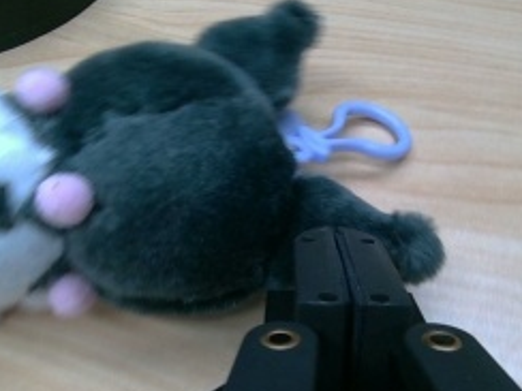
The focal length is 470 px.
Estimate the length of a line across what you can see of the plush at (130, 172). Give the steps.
True size: about 6.2 cm
Opposite edges: (113, 50), (150, 310)
Apparent size = sqrt((150 - 113)^2 + (310 - 50)^2) = 263 px
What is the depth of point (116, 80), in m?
0.103
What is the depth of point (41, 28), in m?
0.185
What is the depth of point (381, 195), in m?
0.146
